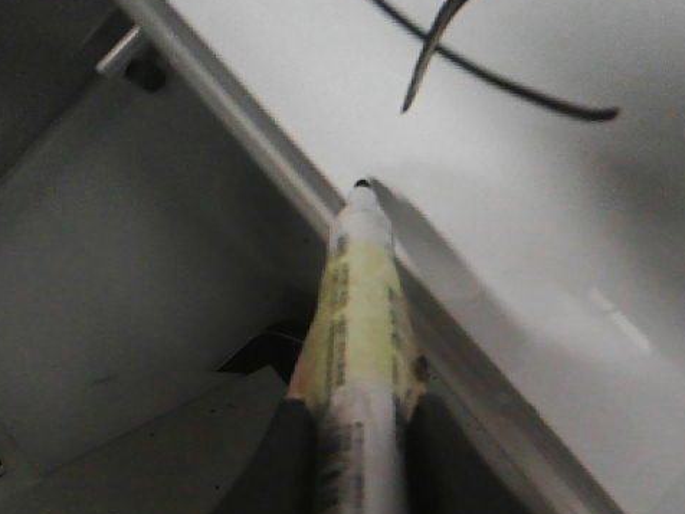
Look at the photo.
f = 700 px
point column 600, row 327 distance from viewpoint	6 inches.
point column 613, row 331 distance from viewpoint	6 inches.
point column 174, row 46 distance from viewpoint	9 inches.
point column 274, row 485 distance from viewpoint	3 inches.
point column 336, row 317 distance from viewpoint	5 inches.
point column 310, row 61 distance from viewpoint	8 inches.
